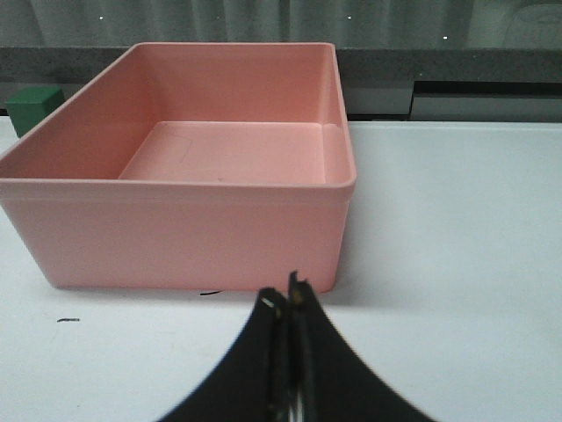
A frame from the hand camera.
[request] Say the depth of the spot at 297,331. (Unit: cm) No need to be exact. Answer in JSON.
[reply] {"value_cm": 9}
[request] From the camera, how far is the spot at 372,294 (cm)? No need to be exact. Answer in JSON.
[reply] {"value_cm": 33}
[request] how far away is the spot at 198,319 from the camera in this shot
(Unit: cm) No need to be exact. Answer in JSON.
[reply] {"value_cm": 31}
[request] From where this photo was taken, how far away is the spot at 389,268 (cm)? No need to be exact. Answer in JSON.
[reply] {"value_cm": 35}
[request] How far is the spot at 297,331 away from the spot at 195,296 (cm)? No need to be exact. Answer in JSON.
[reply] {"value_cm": 25}
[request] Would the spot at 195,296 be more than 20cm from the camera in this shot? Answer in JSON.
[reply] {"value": true}
